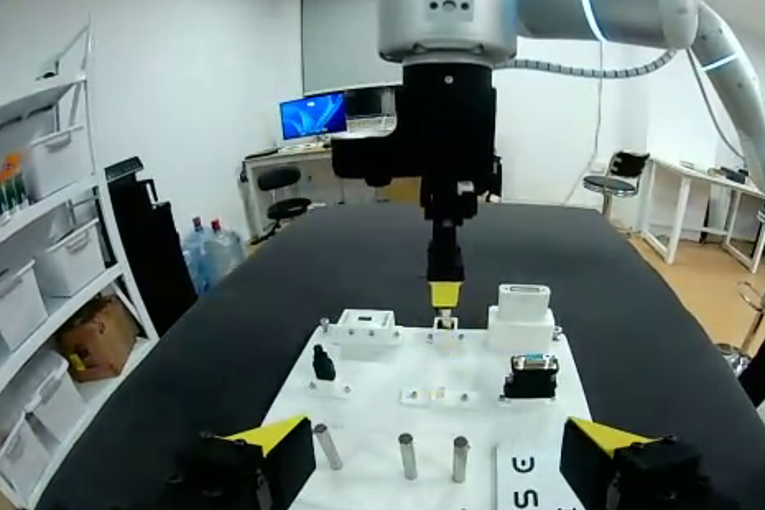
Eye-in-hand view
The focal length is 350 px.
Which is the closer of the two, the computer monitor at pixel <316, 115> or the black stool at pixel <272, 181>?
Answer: black stool
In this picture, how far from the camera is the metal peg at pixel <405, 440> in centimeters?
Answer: 17.7
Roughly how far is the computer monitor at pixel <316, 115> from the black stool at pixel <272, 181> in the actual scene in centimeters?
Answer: 104.6
